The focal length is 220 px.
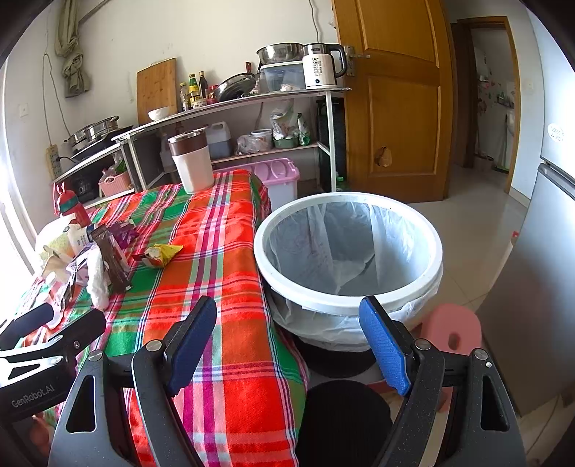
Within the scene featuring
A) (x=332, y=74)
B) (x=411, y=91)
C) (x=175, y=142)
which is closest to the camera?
(x=175, y=142)

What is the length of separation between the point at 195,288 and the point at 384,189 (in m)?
1.290

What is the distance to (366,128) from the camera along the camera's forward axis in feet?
3.513

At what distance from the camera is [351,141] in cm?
111.4

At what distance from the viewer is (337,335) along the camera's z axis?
0.622 feet

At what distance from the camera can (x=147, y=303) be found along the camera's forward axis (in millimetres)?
203

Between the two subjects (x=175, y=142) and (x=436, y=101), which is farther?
(x=436, y=101)

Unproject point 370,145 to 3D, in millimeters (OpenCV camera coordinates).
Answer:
(460, -494, 1122)

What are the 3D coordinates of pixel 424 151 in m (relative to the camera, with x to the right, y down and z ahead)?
(0.846, -0.515, 1.139)

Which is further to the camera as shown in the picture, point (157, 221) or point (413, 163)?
point (413, 163)

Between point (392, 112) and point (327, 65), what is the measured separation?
484mm

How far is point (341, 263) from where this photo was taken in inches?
16.23

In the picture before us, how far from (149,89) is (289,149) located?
1018 mm

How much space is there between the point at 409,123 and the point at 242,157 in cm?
99.7

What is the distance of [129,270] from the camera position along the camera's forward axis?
257mm

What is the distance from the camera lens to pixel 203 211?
372 mm

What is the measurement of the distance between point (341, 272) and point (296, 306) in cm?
22.3

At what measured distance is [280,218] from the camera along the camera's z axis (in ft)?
1.080

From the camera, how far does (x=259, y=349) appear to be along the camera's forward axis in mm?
159

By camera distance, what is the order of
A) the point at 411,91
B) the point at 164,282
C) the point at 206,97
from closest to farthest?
the point at 164,282 → the point at 411,91 → the point at 206,97

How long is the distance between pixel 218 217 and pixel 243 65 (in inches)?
49.54

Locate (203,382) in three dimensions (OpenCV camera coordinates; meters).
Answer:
(-0.063, 0.112, 0.133)
